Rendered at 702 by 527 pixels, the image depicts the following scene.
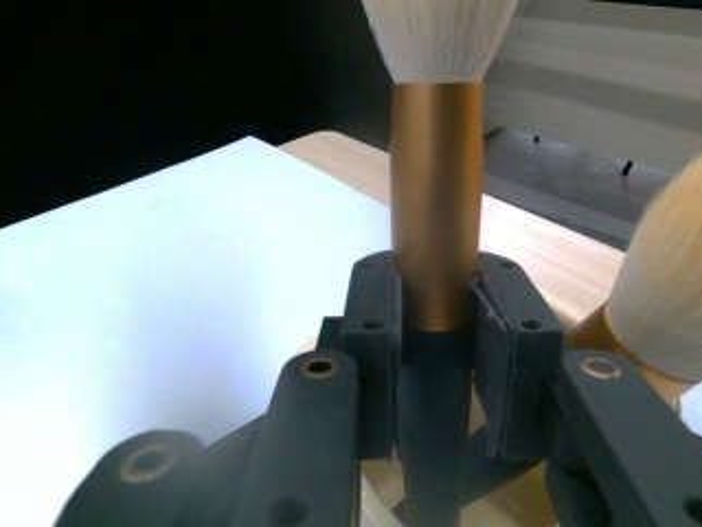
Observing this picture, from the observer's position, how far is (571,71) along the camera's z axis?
1263 millimetres

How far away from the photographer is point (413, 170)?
0.277 feet

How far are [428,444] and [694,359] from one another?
51mm

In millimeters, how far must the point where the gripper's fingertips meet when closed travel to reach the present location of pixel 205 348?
215

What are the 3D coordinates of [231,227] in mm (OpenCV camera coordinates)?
(-97, -30, 400)

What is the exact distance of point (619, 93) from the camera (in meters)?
1.191

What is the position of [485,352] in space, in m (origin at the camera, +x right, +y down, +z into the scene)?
(0.025, 0.016, 0.085)

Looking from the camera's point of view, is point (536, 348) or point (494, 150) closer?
point (536, 348)

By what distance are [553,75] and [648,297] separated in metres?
1.439

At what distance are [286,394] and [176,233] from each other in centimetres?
36.3

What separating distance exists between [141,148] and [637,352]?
844mm

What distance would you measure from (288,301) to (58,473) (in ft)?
0.481

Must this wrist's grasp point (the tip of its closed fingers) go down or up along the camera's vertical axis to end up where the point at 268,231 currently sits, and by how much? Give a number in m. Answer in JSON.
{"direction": "up", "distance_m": 0.032}

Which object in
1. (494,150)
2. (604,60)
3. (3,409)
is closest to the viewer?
(3,409)

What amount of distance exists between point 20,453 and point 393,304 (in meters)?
0.256

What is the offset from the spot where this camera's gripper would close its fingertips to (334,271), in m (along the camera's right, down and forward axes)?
(-0.029, -0.001, 0.225)

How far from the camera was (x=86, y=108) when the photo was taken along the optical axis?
733 mm

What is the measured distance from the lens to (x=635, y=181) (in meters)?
1.565

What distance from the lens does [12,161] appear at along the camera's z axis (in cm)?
69.8

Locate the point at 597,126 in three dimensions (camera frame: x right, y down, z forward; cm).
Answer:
(69.6, -38.7, 128.3)

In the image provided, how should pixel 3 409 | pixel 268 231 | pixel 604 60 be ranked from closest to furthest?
pixel 3 409 → pixel 268 231 → pixel 604 60

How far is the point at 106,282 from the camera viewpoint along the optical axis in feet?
1.181

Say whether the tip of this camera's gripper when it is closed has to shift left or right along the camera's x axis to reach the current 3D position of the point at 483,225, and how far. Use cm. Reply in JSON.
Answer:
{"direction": "right", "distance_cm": 9.4}

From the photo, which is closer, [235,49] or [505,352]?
[505,352]

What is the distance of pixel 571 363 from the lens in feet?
0.222

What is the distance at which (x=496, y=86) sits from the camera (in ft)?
4.854

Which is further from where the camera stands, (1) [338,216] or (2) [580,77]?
(2) [580,77]
